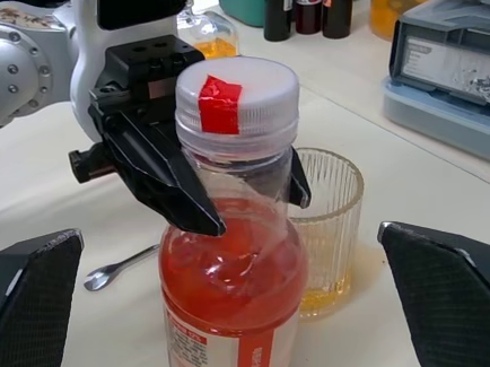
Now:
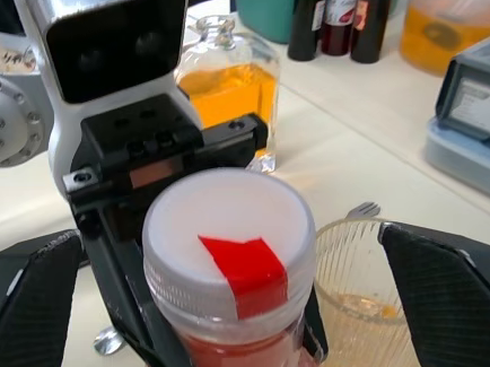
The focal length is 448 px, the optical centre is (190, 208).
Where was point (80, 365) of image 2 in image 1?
hidden
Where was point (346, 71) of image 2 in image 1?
[318, 47]
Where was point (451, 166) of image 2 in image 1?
[405, 118]
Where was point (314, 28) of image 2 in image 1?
[285, 9]
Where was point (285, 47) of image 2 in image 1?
[260, 30]
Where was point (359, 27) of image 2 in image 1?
[327, 4]
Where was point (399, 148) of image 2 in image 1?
[362, 108]
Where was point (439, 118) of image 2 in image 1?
[392, 75]
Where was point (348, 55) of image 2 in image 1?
[320, 33]
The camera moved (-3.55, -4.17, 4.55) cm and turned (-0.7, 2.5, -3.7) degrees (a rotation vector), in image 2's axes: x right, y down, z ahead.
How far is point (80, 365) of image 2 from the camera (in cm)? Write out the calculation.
Same point in image 1: hidden, so can't triangulate
Depth by eye ≈ 28.1 cm
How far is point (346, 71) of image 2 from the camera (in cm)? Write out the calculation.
Same point in image 1: (318, 47)
Lens distortion: small
Without the rotation = (318, 47) rotated by (0.7, -2.5, 3.7) degrees = (308, 51)
Shift in x = 308 - 346 = -38 px
Pixels from centre = 308 - 190 = 118 px
Depth = (focal length * move right - pixels from centre * move ahead) / shift = (448 * (-3.55) - 118 * 4.55) / (-38) = (-1590.4 - 536.9) / (-38) = -2127.3 / (-38) = 56.0 cm
